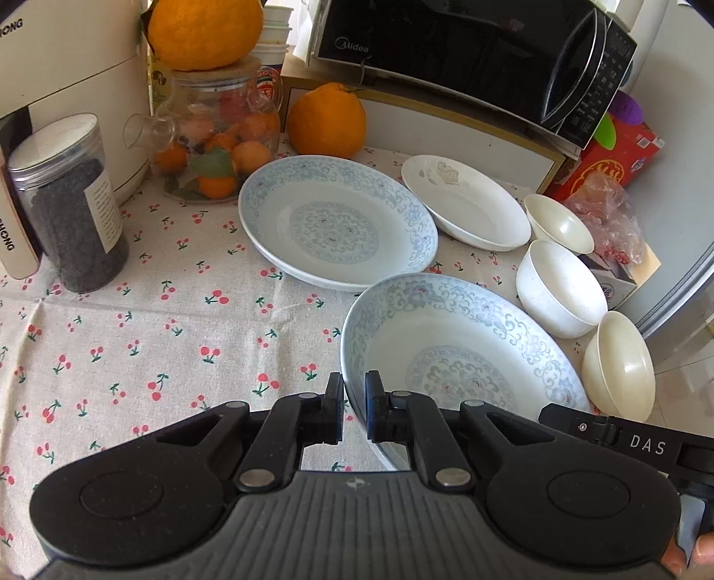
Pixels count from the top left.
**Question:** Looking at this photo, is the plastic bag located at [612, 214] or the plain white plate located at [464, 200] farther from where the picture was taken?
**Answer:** The plastic bag.

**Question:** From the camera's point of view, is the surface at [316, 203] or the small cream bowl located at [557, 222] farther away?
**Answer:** The small cream bowl located at [557, 222].

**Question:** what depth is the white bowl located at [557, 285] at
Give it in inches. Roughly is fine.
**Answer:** 13 inches.

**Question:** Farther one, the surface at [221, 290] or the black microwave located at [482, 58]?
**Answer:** The black microwave located at [482, 58].

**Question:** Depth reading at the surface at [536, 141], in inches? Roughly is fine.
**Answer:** 19 inches.

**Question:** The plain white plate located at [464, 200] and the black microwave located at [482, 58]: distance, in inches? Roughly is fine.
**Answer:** 8 inches.

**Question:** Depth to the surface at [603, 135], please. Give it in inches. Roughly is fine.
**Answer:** 17 inches.

